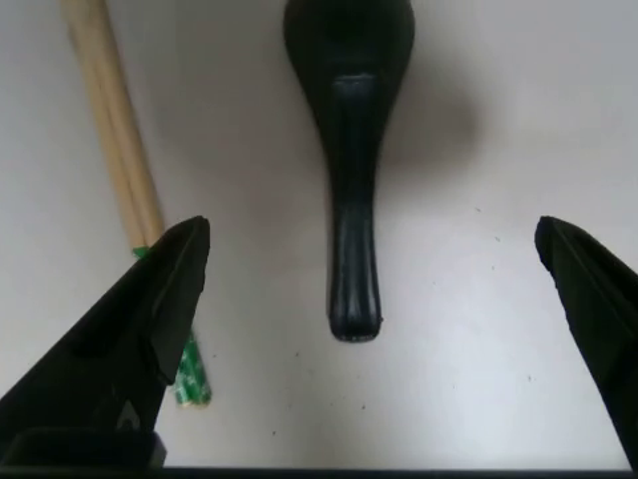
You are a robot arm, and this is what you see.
Does the black spoon at (352, 173) sit beyond the 39 cm mark from the camera?
[A] No
[B] Yes
A
Does the spot at pixel (53, 111) sit beyond the 9 cm mark from the camera?
[A] Yes
[B] No
A
Does the spot at pixel (3, 241) sit beyond the 40 cm mark from the camera?
[A] No
[B] Yes
A
Does the spot at pixel (198, 449) sit beyond the 10 cm mark from the camera?
[A] Yes
[B] No
A
